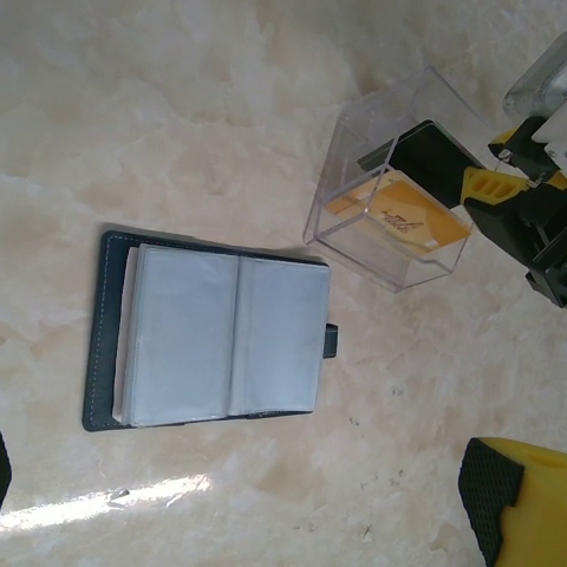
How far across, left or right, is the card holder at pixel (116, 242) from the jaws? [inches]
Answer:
left by 2.4 in
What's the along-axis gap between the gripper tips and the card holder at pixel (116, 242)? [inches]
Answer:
about 6.2 in
